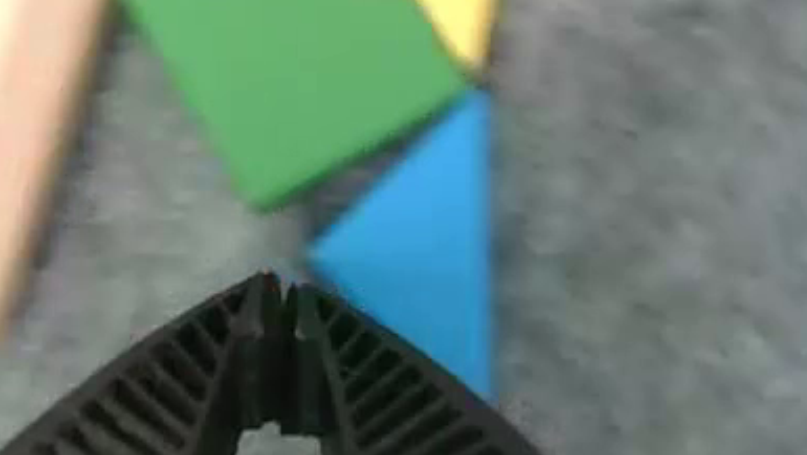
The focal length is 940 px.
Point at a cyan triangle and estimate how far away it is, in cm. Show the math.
Pixel: (418, 250)
Edge pixels: (311, 247), (489, 244)
Apparent size = √((489 - 311)² + (247 - 244)²) = 178 px
True size ≈ 2.5 cm
Distance = focal length · true size / apparent size = 940 · 2.5 / 178 = 13.2 cm
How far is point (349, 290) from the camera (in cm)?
12.9
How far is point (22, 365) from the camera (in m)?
0.133
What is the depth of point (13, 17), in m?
0.134
